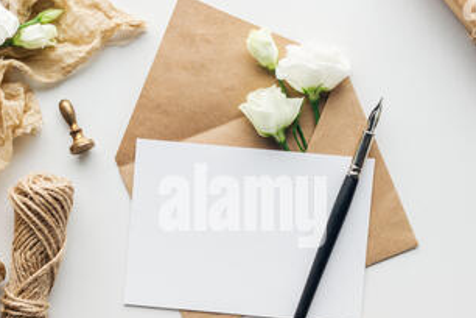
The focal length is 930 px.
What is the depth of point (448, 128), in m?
0.581
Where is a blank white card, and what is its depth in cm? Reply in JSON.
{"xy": [243, 231], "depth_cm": 57.6}
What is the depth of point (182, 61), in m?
0.577
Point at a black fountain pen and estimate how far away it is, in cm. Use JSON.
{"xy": [329, 237], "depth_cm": 56.4}
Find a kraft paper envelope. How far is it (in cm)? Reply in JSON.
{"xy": [213, 117], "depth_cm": 57.6}
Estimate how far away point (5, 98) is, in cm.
56.9
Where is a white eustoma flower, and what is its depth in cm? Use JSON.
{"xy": [313, 69], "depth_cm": 55.7}
